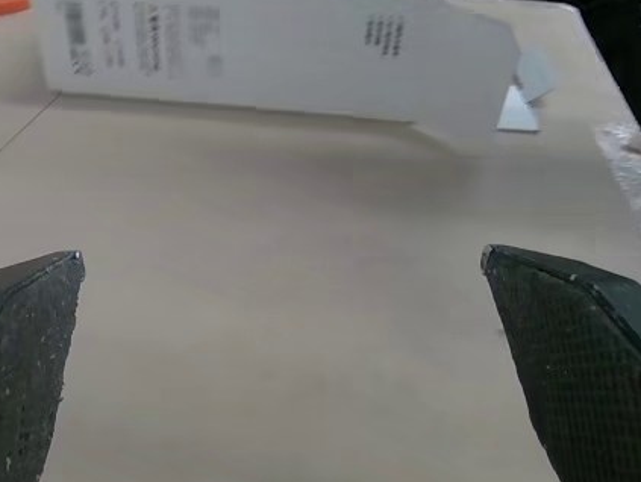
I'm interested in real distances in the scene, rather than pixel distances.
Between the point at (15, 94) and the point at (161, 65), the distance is 0.105m.
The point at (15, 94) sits 0.374m from the camera.
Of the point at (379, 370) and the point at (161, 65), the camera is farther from the point at (161, 65).
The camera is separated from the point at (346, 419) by 0.213m.
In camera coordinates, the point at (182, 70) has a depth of 0.362m.
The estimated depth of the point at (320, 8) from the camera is 0.341m.
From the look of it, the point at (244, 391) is 0.217m from the camera.
